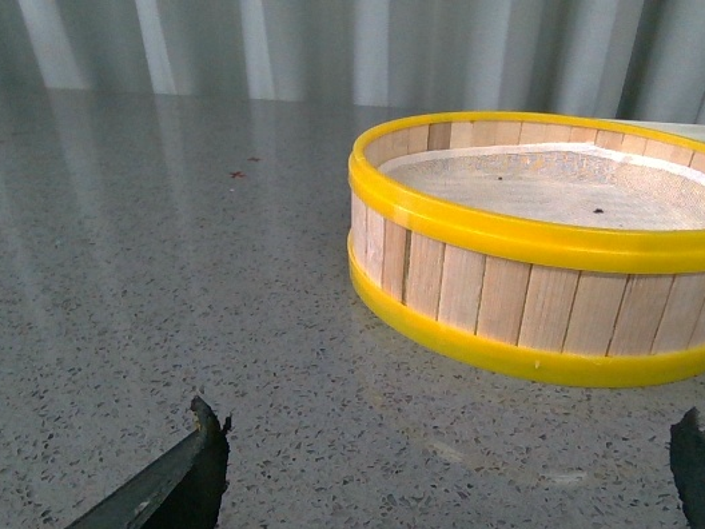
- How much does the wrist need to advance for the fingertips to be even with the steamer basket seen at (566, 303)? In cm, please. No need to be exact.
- 10 cm.
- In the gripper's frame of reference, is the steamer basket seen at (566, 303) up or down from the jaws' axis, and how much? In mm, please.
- Down: 23 mm.
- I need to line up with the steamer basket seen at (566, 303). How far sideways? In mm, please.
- Right: 56 mm.
